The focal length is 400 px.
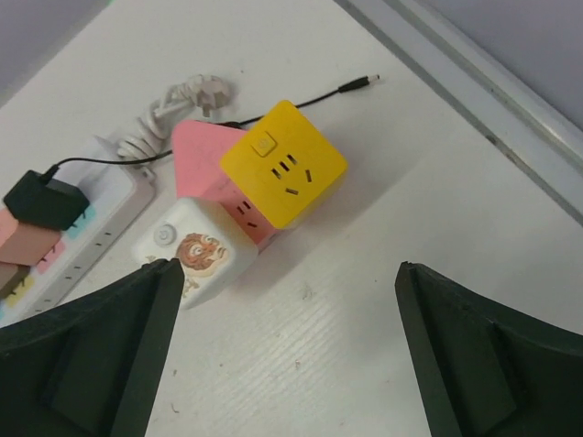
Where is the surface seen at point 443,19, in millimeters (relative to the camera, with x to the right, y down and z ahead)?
(136, -178, 351)

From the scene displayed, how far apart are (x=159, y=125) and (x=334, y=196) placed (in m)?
0.17

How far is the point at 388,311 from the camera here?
293 millimetres

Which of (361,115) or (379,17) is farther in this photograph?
(379,17)

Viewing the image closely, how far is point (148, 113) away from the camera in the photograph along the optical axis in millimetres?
353

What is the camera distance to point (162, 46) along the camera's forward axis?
403mm

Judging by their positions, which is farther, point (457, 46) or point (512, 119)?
point (457, 46)

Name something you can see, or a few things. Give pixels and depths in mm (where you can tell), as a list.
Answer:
- coiled white cord (171, 104)
- thin black cable (354, 85)
- pink cube socket (199, 159): 312 mm
- yellow cube socket (284, 164): 241 mm
- round cartoon-animal sticker (202, 249): 247 mm
- white cube socket (185, 223): 249 mm

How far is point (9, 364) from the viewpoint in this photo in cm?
6.1

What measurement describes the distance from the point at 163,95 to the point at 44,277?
0.19 metres

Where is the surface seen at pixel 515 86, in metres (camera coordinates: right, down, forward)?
(0.181, -0.106, 0.316)

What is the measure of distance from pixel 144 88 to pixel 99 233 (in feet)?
0.50

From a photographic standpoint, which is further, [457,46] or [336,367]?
[457,46]

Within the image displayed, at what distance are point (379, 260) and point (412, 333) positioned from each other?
0.17 metres

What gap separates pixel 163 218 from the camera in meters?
0.25

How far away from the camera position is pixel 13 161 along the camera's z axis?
0.43 metres

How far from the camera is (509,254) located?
27.8 centimetres

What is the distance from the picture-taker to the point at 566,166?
0.29 meters
